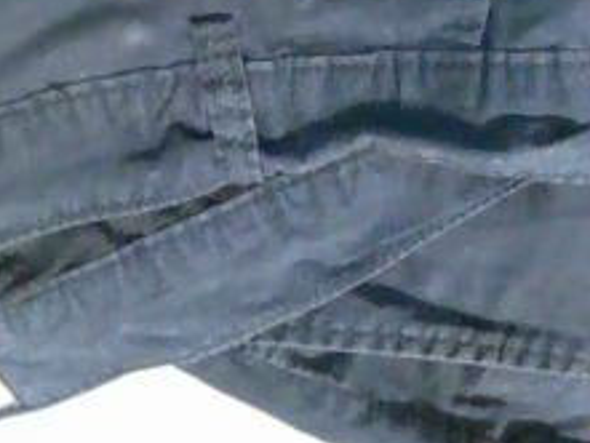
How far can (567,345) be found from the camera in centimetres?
28.8

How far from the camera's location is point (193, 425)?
0.925ft

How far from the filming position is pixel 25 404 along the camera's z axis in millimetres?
265

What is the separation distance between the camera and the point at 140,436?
281 millimetres

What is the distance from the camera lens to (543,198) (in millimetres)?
269

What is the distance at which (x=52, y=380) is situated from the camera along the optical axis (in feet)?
0.854

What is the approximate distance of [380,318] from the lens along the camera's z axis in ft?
0.892

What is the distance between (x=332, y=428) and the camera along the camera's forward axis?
0.283 metres

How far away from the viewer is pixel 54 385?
0.262 metres
